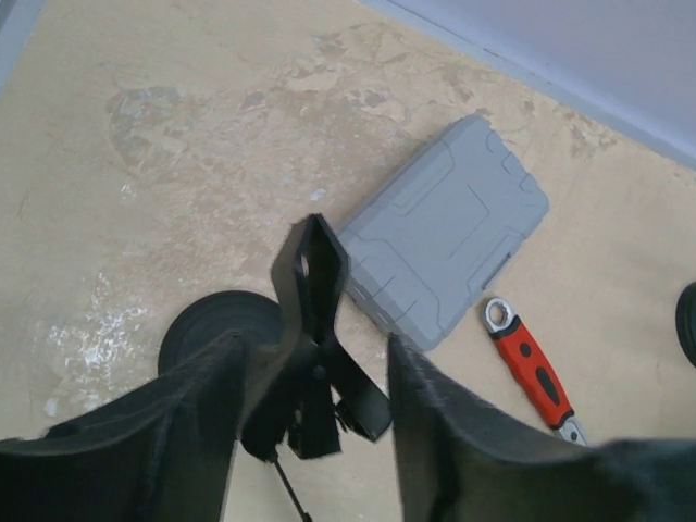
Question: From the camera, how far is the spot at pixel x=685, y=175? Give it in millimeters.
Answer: 574 millimeters.

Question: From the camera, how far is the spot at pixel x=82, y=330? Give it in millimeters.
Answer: 323 millimeters.

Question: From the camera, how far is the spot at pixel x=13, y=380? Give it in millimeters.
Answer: 304 millimeters.

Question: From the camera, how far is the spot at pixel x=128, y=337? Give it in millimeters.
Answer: 332 millimeters.

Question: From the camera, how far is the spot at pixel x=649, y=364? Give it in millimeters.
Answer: 495 millimeters.

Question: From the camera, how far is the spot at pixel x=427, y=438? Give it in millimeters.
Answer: 81 millimeters.

